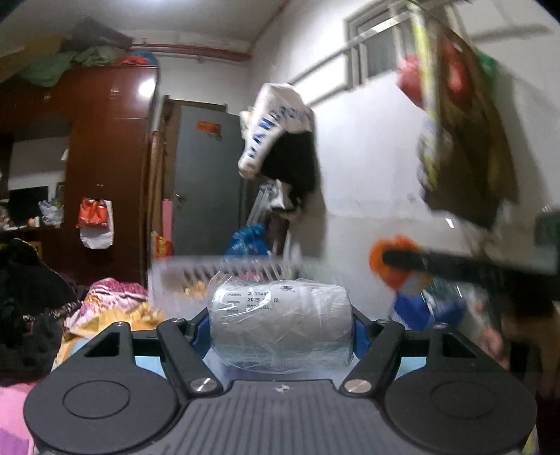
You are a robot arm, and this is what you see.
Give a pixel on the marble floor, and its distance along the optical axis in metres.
I don't see any marble floor in this image.
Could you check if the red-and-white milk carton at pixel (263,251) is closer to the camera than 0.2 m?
The camera can't see the red-and-white milk carton from here.
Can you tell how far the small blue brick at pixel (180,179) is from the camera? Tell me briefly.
No small blue brick in view, so I can't say.
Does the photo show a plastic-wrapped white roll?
yes
